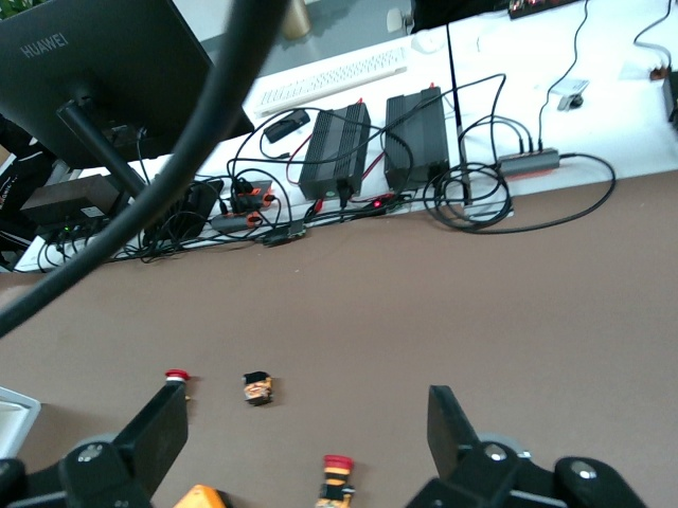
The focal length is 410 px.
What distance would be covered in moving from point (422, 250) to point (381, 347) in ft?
0.60

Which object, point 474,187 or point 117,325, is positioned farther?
point 117,325

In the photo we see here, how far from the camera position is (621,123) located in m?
0.73

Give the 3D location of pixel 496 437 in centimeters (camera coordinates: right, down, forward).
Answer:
(18.7, 21.7, 49.4)

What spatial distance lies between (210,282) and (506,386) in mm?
573

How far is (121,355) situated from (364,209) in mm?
545

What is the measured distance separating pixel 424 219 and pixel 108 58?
62.3 centimetres

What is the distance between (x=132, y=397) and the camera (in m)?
0.71

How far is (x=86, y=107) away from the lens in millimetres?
781

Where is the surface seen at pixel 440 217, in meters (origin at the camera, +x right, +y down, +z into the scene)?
(0.172, -0.073, 0.720)

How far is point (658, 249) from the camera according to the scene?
56.5 cm

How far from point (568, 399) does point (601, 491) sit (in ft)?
1.55

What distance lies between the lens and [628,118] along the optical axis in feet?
2.40

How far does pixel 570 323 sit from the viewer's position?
21.49 inches

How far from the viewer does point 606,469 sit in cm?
9.7

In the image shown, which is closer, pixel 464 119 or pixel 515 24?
pixel 464 119

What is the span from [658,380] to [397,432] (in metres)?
0.31

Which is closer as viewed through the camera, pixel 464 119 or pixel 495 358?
pixel 495 358

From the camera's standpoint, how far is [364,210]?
78.4cm

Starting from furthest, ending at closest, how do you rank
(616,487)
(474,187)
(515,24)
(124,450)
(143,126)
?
(515,24) → (143,126) → (474,187) → (124,450) → (616,487)

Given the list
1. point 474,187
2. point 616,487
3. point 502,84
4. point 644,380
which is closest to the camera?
point 616,487

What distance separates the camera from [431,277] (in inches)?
25.93

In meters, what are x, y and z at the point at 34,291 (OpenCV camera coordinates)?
(-0.121, 0.013, 0.161)
